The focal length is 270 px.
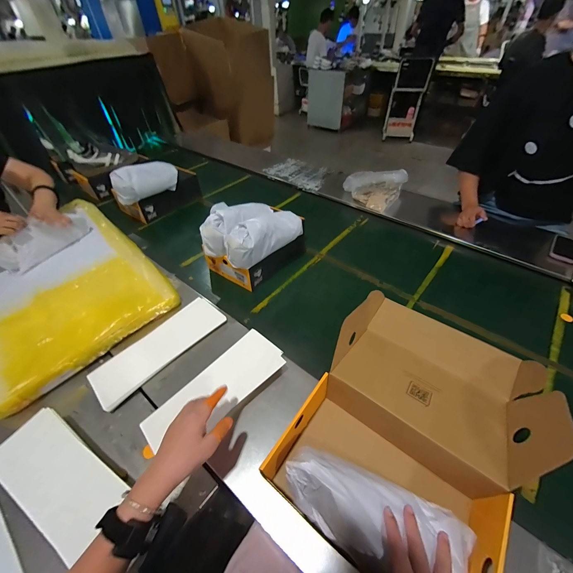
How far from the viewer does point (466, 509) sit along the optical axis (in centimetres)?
47.2

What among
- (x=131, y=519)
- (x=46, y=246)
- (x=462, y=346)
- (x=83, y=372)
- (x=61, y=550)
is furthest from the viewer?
(x=46, y=246)

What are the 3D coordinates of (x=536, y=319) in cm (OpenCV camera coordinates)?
(93.9, 12.3, 100.7)

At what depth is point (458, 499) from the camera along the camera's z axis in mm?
480

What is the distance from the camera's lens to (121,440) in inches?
22.40

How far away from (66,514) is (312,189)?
4.396 feet

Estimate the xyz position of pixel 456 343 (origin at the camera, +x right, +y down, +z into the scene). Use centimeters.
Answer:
(39.7, 13.2, 62.7)

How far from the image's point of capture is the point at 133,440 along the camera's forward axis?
22.43 inches

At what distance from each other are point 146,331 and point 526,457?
32.83 inches

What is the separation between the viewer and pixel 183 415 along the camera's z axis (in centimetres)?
43.4

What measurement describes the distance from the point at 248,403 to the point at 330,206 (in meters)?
1.028

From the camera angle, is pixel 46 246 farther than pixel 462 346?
Yes

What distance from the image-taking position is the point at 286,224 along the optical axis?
33.05 inches

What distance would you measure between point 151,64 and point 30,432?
2313 mm

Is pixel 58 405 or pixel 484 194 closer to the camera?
pixel 58 405

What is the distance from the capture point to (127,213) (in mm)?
1296

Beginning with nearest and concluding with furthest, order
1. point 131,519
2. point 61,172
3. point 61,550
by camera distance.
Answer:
point 131,519 < point 61,550 < point 61,172

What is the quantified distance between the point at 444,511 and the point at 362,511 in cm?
15.5

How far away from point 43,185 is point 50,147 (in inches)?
29.93

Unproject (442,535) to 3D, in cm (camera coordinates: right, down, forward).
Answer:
(22.9, 36.5, 39.3)

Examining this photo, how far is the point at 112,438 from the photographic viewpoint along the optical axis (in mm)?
571

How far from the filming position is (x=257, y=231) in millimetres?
748
